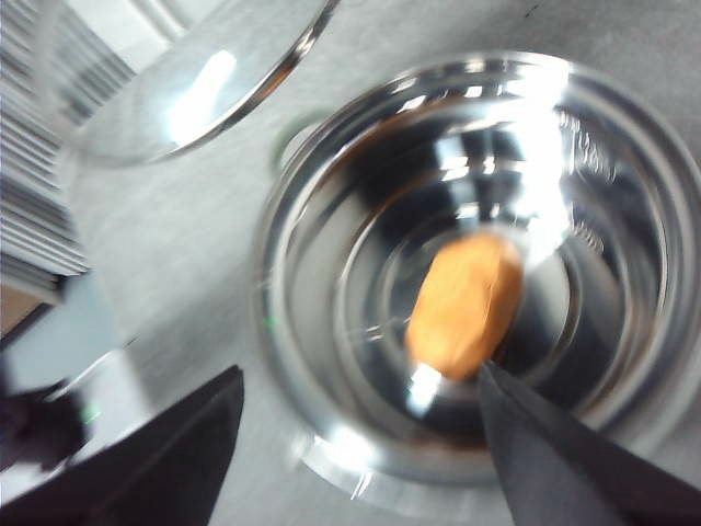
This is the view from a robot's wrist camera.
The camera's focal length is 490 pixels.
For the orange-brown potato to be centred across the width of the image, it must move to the left.
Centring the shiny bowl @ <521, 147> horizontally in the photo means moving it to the left.
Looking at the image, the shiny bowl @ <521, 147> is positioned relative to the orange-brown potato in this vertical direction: up.
